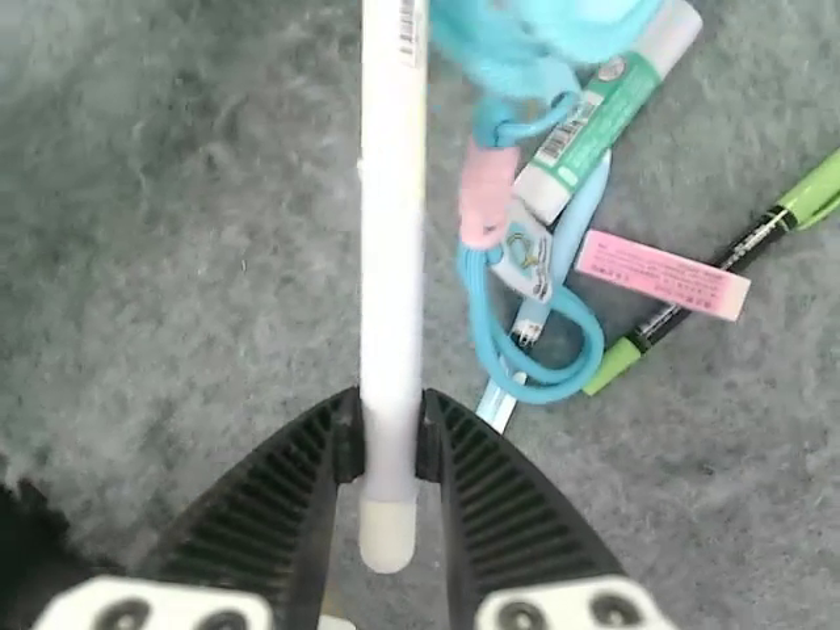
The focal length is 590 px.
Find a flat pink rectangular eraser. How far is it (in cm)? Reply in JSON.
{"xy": [663, 274], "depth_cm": 21.2}
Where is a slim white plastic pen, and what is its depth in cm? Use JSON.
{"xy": [391, 236], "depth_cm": 12.2}
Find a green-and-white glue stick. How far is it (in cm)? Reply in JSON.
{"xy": [604, 106], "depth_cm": 20.1}
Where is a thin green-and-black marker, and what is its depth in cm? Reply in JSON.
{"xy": [788, 211], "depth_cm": 22.3}
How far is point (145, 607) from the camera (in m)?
0.072
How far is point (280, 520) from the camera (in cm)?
9.2
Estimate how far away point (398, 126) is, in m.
0.118
